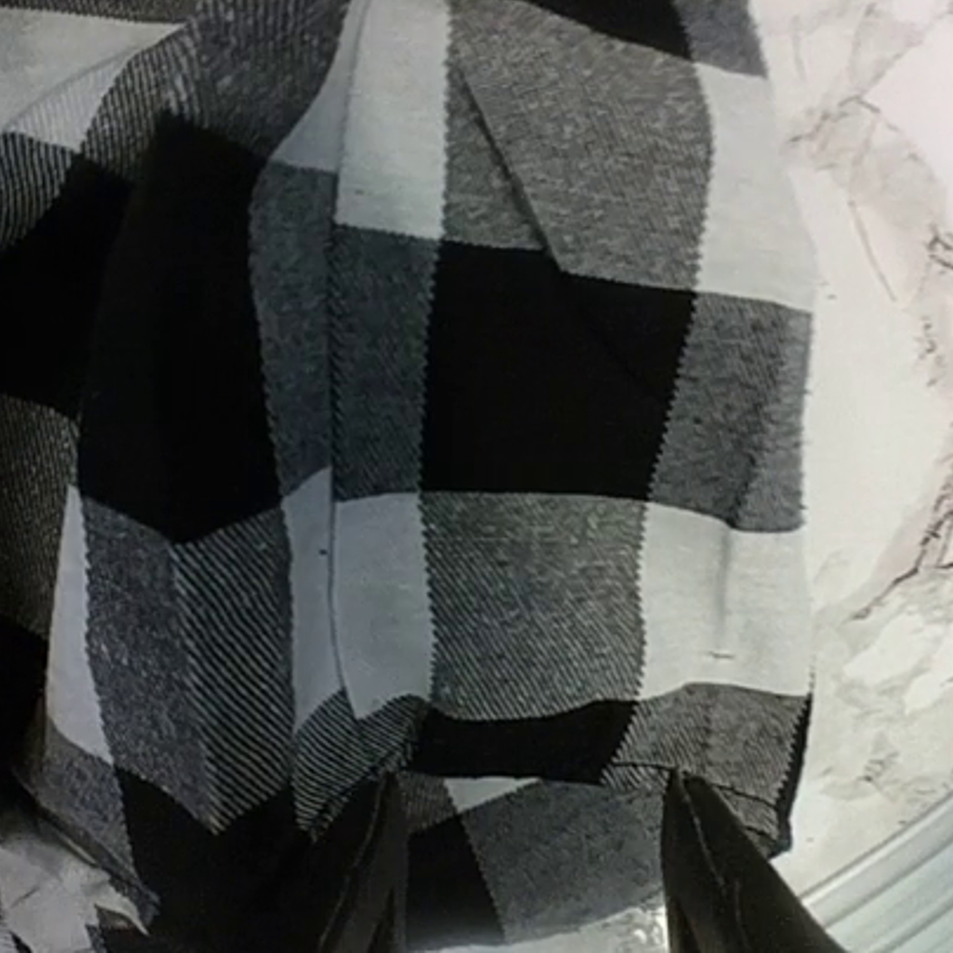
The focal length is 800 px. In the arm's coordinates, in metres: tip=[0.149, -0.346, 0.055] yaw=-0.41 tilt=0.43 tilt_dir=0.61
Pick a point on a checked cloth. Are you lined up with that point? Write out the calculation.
Checked cloth: pixel (284, 251)
Going straight down, the gripper lands at: (485, 706)
Offset right in the image ≈ -0.028 m
Offset up in the image ≈ 0.071 m
Image right, in the arm's axes = (cos(yaw), sin(yaw)) = (cos(-0.41), sin(-0.41)) = (0.917, -0.399)
Image up, in the arm's axes = (-sin(yaw), cos(yaw)) = (0.399, 0.917)
Move = offset right · image right + offset up · image up = -0.028 · (0.917, -0.399) + 0.071 · (0.399, 0.917) = (0.003, 0.076) m
Goal = tip + move = (0.149, -0.346) + (0.003, 0.076) = (0.152, -0.270) m
Length of the move = √(0.003² + 0.076²) = 0.076 m
Lined up (within 0.02 m)? 0.076 ≥ 0.02, so no
